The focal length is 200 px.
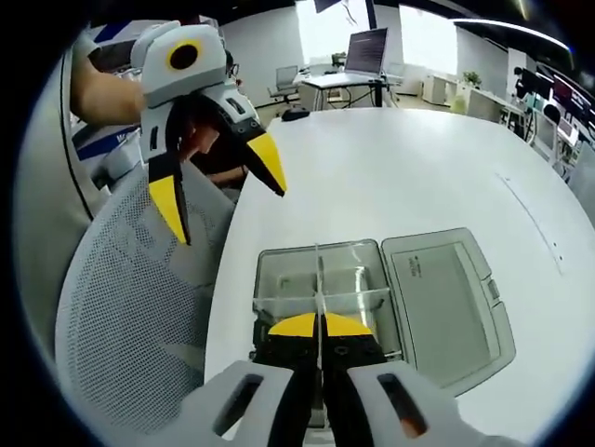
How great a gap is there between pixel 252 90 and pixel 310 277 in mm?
4441

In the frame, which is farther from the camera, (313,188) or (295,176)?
(295,176)

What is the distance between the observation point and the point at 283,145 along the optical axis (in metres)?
0.460

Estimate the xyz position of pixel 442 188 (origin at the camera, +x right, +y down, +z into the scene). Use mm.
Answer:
(226, -67, 284)

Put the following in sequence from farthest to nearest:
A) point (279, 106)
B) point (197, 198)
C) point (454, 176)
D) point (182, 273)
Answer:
point (279, 106), point (454, 176), point (197, 198), point (182, 273)

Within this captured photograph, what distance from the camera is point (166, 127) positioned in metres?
0.103

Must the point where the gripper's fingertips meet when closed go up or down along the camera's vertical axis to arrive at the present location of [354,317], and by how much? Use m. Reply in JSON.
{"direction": "down", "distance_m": 0.034}

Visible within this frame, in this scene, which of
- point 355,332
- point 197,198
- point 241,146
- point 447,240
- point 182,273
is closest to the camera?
point 355,332

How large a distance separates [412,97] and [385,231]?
5.062 m

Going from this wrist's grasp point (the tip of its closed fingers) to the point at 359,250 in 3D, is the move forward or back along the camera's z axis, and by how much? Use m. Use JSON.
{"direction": "forward", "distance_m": 0.061}

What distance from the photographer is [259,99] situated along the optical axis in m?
3.479

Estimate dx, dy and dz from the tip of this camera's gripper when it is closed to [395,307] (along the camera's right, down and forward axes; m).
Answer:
(0.056, 0.010, 0.011)

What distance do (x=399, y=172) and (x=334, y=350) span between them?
1.089ft

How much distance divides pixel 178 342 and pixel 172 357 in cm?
2.4

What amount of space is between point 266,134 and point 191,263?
8.11 inches

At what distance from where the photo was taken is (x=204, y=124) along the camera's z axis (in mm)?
144

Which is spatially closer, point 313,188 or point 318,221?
point 318,221

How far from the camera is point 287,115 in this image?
1.928ft

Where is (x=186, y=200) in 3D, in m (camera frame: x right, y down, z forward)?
(-0.187, -0.039, 0.246)

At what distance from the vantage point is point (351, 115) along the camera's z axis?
57.0 centimetres

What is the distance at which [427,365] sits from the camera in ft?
0.390

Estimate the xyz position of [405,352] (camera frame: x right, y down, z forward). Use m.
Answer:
(0.072, 0.096, 0.116)

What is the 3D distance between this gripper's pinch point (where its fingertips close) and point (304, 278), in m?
0.090

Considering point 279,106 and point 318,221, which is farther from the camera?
point 279,106

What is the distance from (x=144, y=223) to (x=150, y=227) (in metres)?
0.010

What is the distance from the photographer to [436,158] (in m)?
0.348

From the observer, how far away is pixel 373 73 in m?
0.579
